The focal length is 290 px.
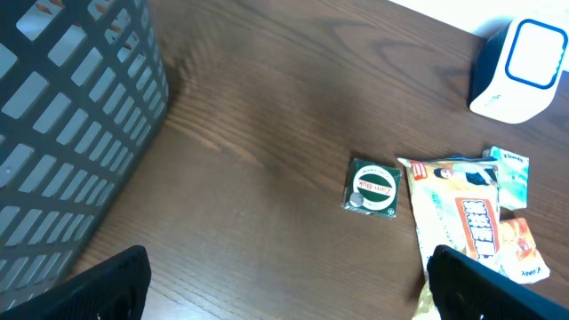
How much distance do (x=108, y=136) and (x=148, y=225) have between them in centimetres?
13.7

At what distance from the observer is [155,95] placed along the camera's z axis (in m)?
0.302

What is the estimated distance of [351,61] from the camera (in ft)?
1.445

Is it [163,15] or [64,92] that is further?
[163,15]

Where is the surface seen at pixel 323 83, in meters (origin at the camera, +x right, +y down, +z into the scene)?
(0.053, -0.114, 0.424)

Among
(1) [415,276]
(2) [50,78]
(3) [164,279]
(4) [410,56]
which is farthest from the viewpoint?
(4) [410,56]

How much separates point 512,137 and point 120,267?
528 mm

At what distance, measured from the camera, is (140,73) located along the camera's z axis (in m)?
0.254

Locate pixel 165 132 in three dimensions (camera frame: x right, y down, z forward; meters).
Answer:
(-0.158, -0.037, 0.376)

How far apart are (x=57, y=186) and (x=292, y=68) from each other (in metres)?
0.320

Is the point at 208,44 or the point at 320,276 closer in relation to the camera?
the point at 320,276

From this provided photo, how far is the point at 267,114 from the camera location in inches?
15.73

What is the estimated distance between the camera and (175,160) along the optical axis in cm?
36.7

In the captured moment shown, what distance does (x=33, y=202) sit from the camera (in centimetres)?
18.9

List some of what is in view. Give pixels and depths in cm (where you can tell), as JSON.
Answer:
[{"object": "yellow-orange snack pouch", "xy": [467, 221], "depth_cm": 33.4}, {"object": "white-and-blue scanner", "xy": [521, 72], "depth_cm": 38.3}, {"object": "black square", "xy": [373, 186], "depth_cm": 35.8}, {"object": "grey mesh basket", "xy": [72, 133]}]

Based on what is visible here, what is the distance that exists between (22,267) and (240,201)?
20.5 cm

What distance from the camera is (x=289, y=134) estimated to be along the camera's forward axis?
1.294 ft

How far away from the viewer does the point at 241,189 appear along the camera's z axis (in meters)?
0.365
